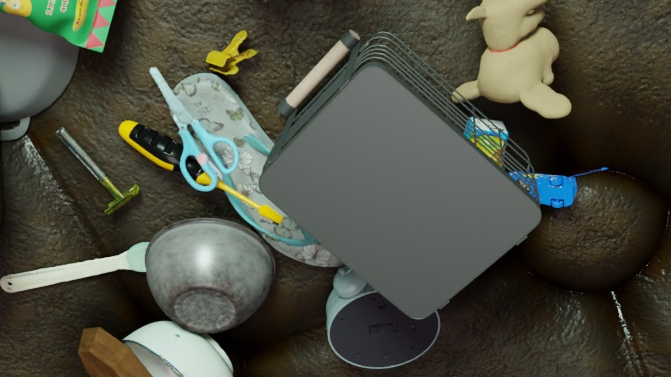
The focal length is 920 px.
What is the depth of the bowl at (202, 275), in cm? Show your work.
Edges: (144, 273), (274, 272)
Real size across the line of sight ≈ 13.9 cm
Apparent size = √((274 - 144)² + (273 - 272)²) = 130 px
Distance from the camera = focal length × real size / apparent size = 920 × 13.9 / 130 = 98.4 cm
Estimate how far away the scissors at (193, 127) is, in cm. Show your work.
Edges: (148, 70), (239, 161)
Real size across the line of sight ≈ 12.8 cm
Apparent size = √((239 - 148)² + (161 - 70)²) = 129 px
Distance from the camera = focal length × real size / apparent size = 920 × 12.8 / 129 = 91.3 cm
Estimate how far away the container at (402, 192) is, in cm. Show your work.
Edges: (312, 95), (497, 262)
Real size across the line of sight ≈ 23.3 cm
Apparent size = √((497 - 312)² + (262 - 95)²) = 249 px
Distance from the camera = focal length × real size / apparent size = 920 × 23.3 / 249 = 86.1 cm
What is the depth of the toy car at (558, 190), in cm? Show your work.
Edges: (508, 173), (608, 169)
Real size across the line of sight ≈ 10.3 cm
Apparent size = √((608 - 508)² + (173 - 169)²) = 100 px
Distance from the camera = focal length × real size / apparent size = 920 × 10.3 / 100 = 94.8 cm
